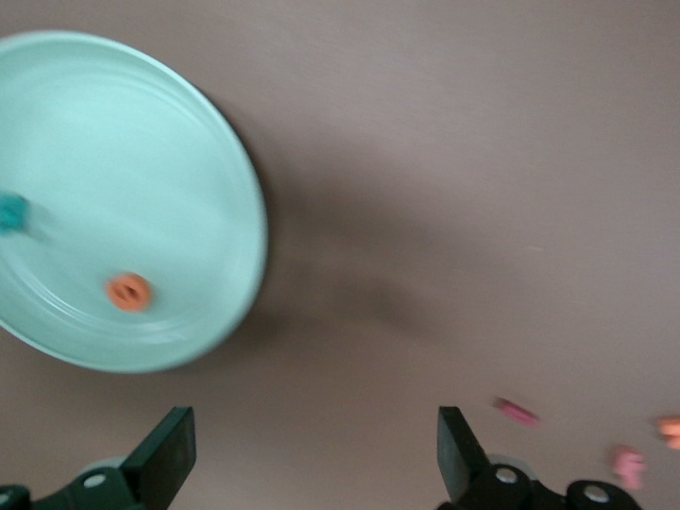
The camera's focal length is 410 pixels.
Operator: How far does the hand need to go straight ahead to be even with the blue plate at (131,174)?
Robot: approximately 9.4 cm
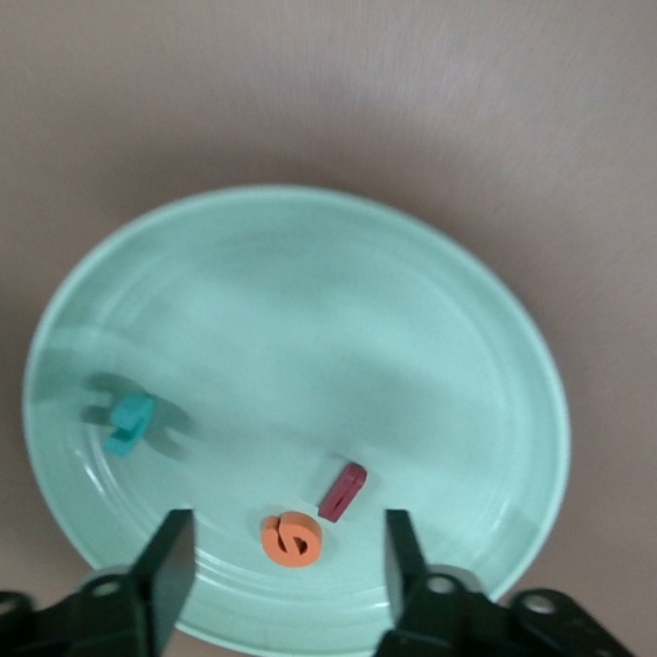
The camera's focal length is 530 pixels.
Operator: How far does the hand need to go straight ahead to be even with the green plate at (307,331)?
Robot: approximately 3.7 cm
